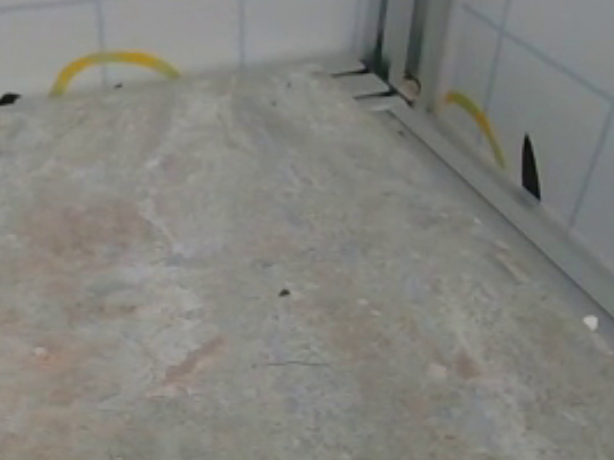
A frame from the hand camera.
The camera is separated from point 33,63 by 472 millimeters.
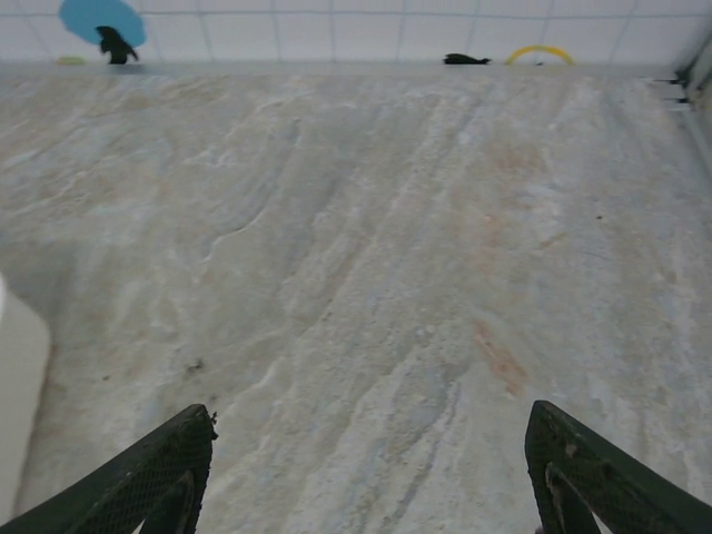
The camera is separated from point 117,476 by 63 millimeters.
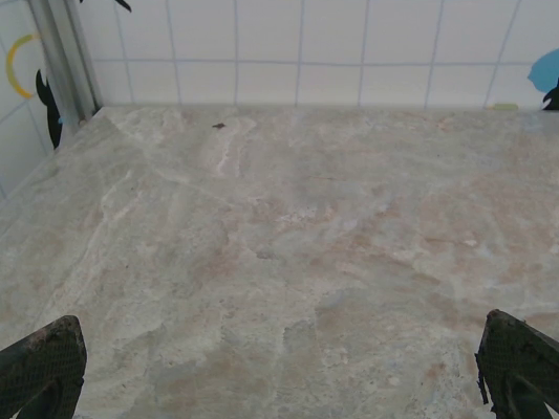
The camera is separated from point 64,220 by 308 millimeters.
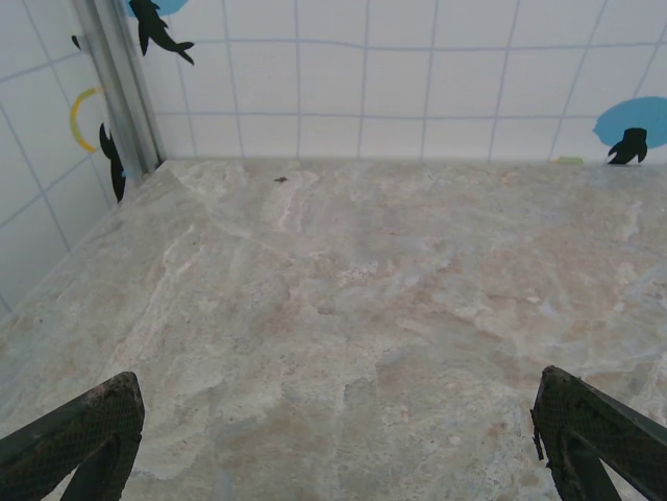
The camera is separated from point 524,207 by 369 millimeters.
